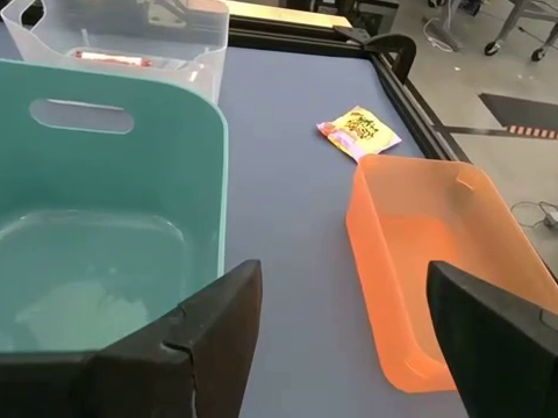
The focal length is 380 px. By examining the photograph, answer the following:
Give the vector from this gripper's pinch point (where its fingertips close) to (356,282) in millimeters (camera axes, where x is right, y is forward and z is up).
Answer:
(45, 202, -43)

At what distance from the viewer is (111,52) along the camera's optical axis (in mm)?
482

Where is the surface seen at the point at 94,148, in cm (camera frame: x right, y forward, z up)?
(-12.5, 26.8, 4.1)

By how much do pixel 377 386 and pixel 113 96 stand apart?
10.20 inches

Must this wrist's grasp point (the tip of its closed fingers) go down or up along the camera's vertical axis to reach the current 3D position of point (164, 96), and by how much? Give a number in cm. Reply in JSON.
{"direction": "up", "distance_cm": 9.1}

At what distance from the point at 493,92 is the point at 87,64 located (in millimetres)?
2885

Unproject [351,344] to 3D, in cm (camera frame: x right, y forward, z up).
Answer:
(5.4, 27.3, -10.0)

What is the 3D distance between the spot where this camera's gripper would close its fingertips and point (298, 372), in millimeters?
172

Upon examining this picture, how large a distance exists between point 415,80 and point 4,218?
103.80 inches

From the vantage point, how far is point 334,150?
0.43 metres

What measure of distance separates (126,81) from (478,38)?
3.84 meters

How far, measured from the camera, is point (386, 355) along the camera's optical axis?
9.97 inches

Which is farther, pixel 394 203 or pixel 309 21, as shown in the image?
pixel 309 21

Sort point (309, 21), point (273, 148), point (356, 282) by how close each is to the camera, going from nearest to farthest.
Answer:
point (356, 282)
point (273, 148)
point (309, 21)

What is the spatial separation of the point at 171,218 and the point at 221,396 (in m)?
0.25

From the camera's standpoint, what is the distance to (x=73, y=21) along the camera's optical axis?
46.1 cm

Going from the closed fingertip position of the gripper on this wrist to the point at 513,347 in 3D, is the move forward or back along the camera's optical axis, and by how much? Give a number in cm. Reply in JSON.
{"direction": "back", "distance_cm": 4.3}

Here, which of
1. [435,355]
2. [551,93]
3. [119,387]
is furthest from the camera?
[551,93]

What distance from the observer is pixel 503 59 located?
3023 mm

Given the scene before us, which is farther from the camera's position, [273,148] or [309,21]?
[309,21]

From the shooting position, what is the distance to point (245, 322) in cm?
8.8

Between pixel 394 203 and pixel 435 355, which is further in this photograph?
pixel 394 203

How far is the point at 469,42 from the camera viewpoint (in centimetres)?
315.0

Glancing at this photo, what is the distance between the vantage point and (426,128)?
463 mm

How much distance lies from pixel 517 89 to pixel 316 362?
315.0 centimetres

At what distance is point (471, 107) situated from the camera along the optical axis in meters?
2.37

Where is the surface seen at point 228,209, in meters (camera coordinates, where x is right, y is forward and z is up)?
(-0.045, 0.348, -0.001)
